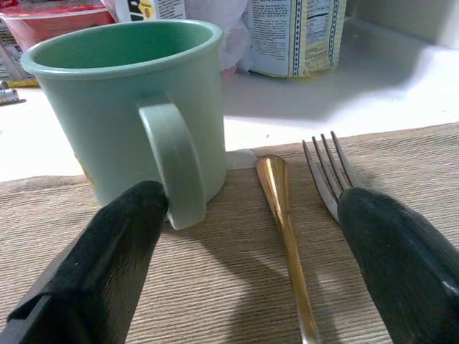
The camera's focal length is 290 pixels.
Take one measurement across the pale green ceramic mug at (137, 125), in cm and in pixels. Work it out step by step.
Physical size ≈ 7.0 cm
Edge pixels: (62, 128), (223, 122)
Size in the image = √((223 - 62)² + (128 - 122)²) = 161 px
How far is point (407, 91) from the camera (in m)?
0.246
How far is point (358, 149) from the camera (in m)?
0.181
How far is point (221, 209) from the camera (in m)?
0.149
